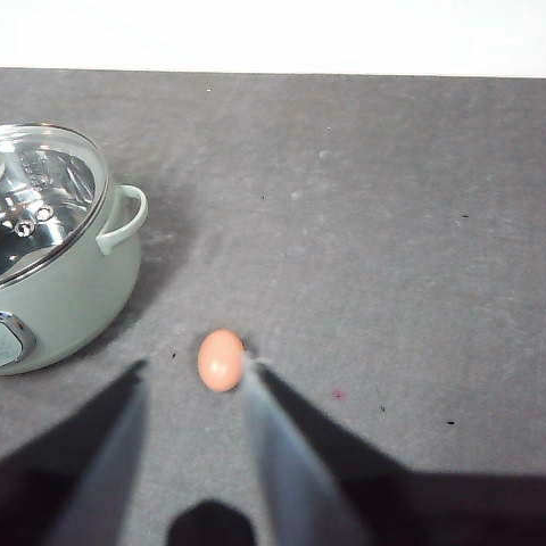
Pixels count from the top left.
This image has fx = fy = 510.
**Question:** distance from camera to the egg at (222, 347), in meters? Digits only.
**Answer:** 0.452

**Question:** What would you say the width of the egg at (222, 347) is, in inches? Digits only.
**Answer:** 1.6

